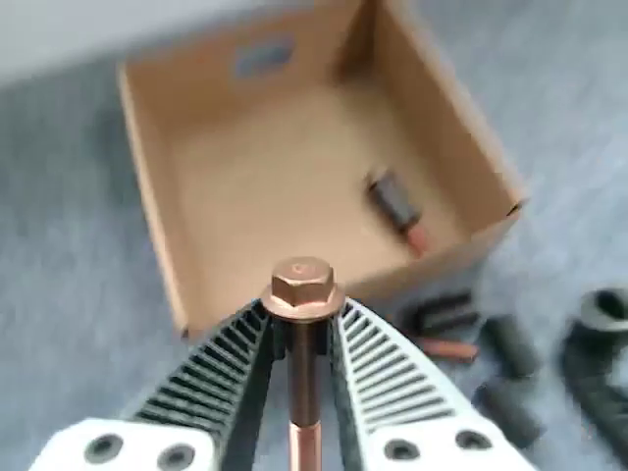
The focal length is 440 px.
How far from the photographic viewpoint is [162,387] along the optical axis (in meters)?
0.086

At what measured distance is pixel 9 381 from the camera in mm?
268

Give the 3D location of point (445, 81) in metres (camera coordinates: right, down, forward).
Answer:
(0.079, -0.092, 0.267)

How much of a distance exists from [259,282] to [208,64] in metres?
0.155

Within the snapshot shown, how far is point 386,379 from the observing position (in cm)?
8.6

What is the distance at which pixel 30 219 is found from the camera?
0.319 metres

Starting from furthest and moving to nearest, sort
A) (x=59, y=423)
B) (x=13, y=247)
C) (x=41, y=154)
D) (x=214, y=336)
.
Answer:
(x=41, y=154) → (x=13, y=247) → (x=59, y=423) → (x=214, y=336)

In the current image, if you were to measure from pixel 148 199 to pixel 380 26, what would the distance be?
211 millimetres

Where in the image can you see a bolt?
[302, 285]

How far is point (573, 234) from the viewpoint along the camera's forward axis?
285mm

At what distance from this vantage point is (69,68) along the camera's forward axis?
0.388 metres

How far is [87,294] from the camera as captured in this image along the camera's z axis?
0.291m

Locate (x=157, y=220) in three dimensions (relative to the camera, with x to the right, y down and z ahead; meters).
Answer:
(-0.082, -0.008, 0.230)

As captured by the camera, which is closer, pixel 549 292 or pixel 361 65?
pixel 549 292

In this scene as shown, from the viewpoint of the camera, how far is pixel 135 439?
0.071 meters

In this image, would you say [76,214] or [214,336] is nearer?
[214,336]

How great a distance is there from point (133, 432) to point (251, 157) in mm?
271

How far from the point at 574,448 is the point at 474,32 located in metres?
0.311
